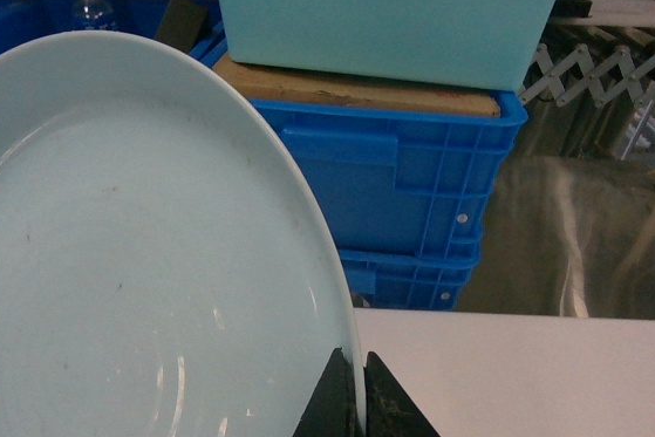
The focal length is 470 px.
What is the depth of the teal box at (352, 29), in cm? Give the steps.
Real span ≈ 29.6 cm
Edges: (226, 29), (543, 29)
Span in the image = 543 − 226 = 317 px
Depth = focal length × real span ÷ span in the image = 470 × 29.6 ÷ 317 = 43.9 cm
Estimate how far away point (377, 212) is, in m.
0.476
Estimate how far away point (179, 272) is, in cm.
12.4
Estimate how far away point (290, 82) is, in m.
0.472
